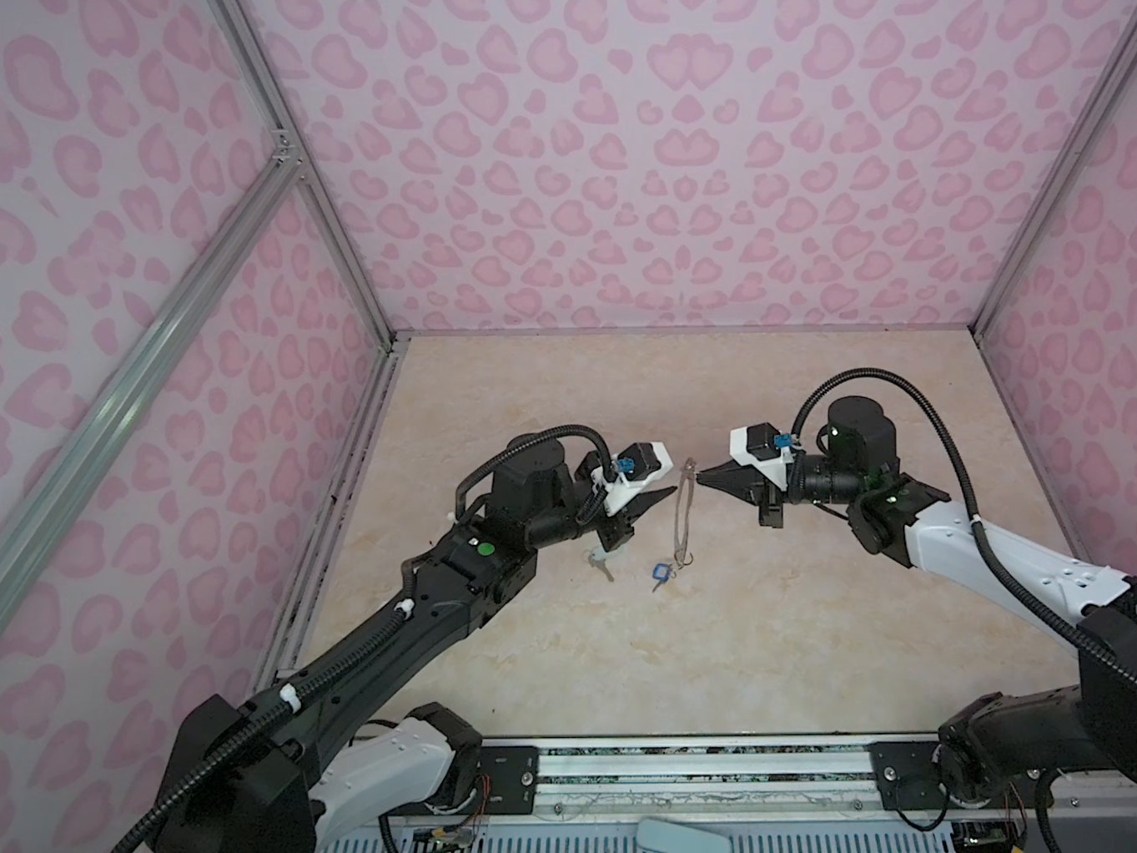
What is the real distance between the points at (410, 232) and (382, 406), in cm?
32.0
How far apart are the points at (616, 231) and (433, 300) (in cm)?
39.5
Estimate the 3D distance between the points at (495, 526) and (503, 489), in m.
0.05
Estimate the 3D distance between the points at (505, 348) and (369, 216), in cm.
33.1
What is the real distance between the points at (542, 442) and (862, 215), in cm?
79.6
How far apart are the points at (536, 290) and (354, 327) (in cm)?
34.8
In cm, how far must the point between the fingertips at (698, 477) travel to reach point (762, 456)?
12.5
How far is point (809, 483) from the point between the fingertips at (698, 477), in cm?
13.4
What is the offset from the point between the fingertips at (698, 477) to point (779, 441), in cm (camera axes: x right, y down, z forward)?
7.5, -5.5, -11.3
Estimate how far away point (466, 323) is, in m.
1.26
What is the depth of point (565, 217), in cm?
107.6
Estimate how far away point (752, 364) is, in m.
1.19
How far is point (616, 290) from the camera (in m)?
1.20
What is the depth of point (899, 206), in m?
1.07
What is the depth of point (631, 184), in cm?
103.4
